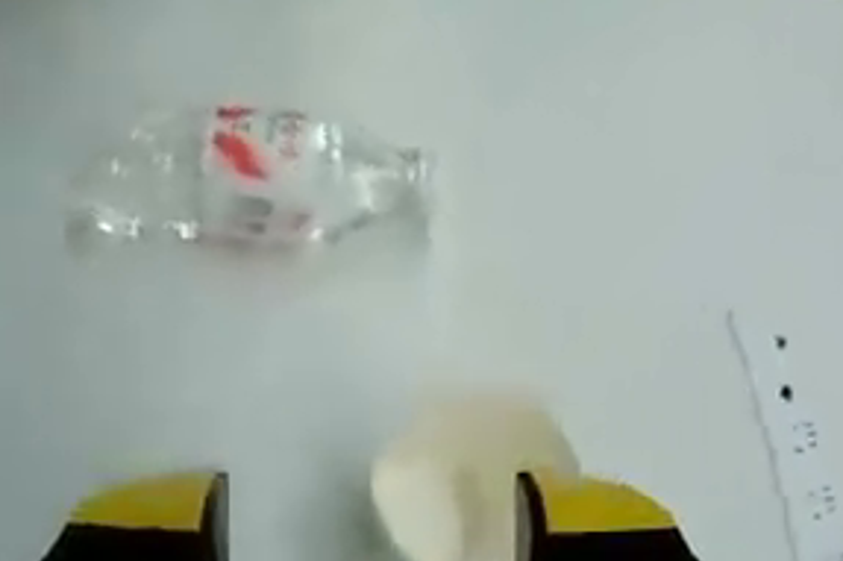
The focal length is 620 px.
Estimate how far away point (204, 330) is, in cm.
27.0
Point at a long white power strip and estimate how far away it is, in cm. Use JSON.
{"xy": [782, 403], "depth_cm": 27.9}
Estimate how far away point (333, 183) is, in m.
0.269
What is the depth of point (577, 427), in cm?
26.4
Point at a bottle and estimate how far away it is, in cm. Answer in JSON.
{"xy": [254, 177], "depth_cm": 26.0}
